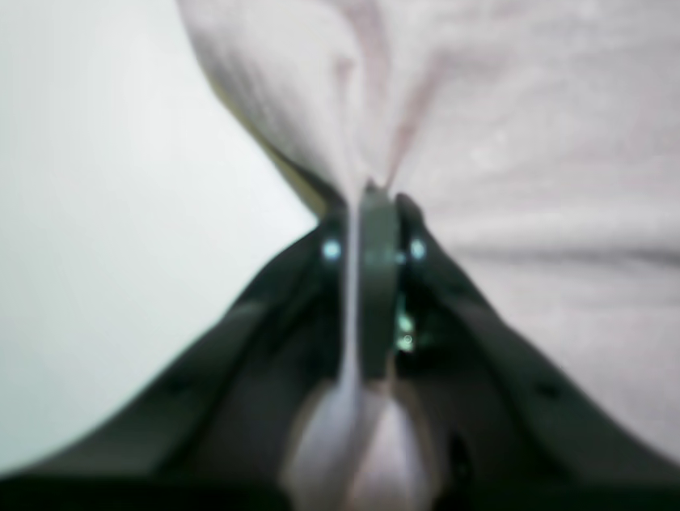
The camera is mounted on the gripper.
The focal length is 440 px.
<question>Find the depth of point (103,459). I need it in centimeters. Answer in JSON.</question>
<answer>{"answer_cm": 5.2}</answer>
<question>does point (154,261) exceed 20 cm in distance from the camera
Answer in JSON.</question>
<answer>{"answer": false}</answer>
<question>How far into the scene is point (500,273), counting from the camera? I need it in centimeters. Answer in JSON.</question>
<answer>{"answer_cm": 12.8}</answer>
<question>Tell me the distance between the camera and point (145,372). I need it in centimeters. Answer in JSON.</question>
<answer>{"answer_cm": 12.0}</answer>
